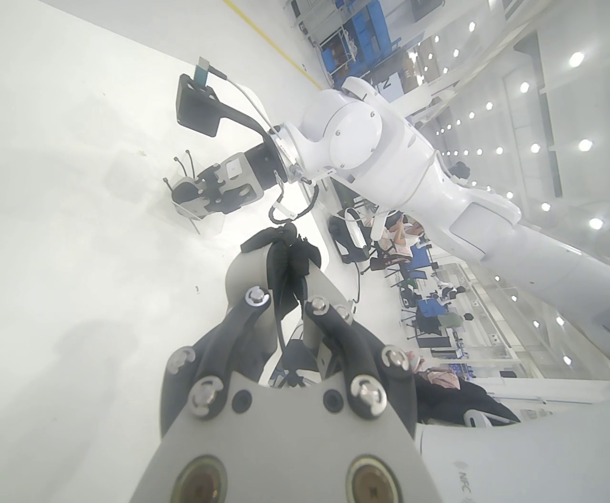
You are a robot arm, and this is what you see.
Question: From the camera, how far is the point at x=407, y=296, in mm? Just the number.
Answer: 4253

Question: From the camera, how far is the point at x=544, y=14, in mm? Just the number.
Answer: 3665

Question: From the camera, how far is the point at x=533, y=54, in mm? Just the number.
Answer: 3926

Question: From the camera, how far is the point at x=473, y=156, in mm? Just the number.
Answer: 5321

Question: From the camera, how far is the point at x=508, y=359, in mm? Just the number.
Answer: 4139

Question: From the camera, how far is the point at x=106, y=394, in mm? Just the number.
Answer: 206

